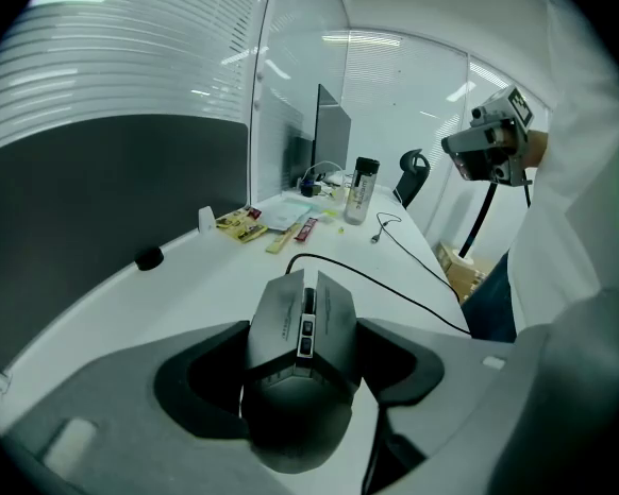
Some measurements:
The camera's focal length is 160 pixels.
what depth is the computer mouse located at 301,335 at
(Unit: centimeters) Answer in a sentence.
The distance between the lens and the computer mouse located at 301,335 is 10.1 centimeters.
distance camera the spot at pixel 346,342
(Unit: centimeters) Answer in a sentence.
In camera coordinates, the spot at pixel 346,342 has a depth of 9.7 centimeters.
Estimate depth: the spot at pixel 389,215. (Unit: centimeters) Answer in a sentence.
Along the camera's viewing axis, the spot at pixel 389,215 is 65.5 centimeters out.
distance from camera to the spot at pixel 226,232? (Unit: centimeters) Answer in a sentence.
The spot at pixel 226,232 sits 35.5 centimeters from the camera.
Is it the case that the spot at pixel 396,266 is closer to the camera than the spot at pixel 284,191?
yes
